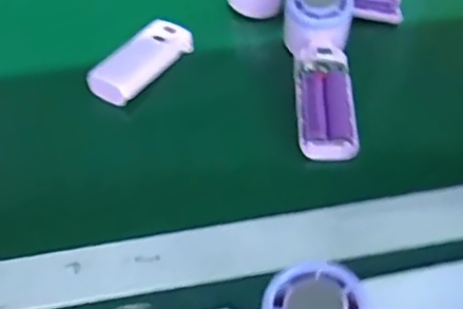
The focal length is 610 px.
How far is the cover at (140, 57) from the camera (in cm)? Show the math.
Endpoints: (96, 96), (184, 27)
Actual size ≈ 9.9 cm
Apparent size = √((184 − 96)² + (96 − 27)²) = 112 px
Depth = focal length × actual size / apparent size = 610 × 9.9 / 112 = 53.9 cm
